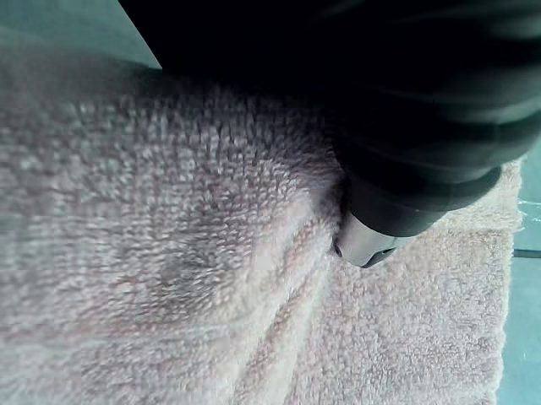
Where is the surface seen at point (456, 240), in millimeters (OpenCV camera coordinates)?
(78, 13, 112)

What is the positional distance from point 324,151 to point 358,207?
18 millimetres

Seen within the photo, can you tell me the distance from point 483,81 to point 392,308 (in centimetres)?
9.1

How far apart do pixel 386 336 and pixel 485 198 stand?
0.070m

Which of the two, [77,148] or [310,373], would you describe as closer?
[77,148]

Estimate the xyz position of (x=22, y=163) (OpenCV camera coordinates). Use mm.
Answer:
(-75, -14, 74)

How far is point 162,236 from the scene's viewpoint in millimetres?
88

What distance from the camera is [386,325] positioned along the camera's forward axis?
107 mm

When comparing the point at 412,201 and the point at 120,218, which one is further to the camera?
the point at 120,218

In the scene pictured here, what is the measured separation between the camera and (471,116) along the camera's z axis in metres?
0.046

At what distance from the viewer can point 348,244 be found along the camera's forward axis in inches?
3.31

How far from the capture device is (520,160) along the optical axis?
11.2cm

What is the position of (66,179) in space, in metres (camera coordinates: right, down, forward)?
(-0.066, -0.010, 0.079)

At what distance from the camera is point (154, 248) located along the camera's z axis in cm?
8.9

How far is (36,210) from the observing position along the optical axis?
78mm

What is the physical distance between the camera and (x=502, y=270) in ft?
0.395

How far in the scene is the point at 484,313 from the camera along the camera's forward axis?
11.8 centimetres

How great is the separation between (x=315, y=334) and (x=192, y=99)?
9.5cm

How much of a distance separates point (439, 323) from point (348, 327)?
43 millimetres

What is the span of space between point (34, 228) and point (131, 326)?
0.044m
